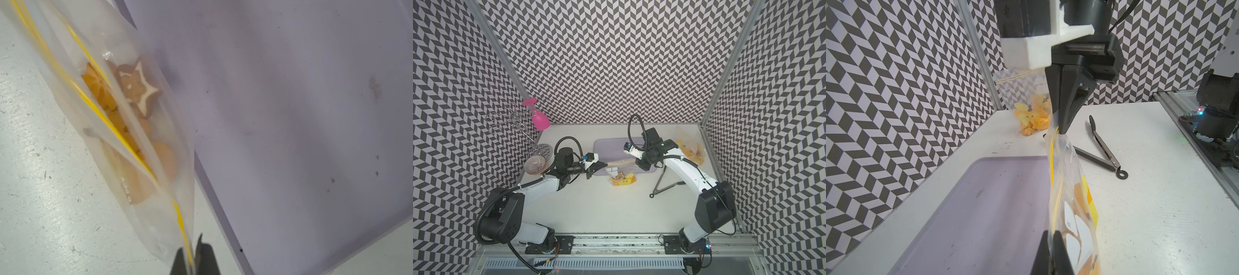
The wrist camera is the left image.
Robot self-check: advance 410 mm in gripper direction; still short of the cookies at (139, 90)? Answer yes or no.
No
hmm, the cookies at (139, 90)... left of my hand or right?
Measured against the claw, the cookies at (139, 90) lies left.
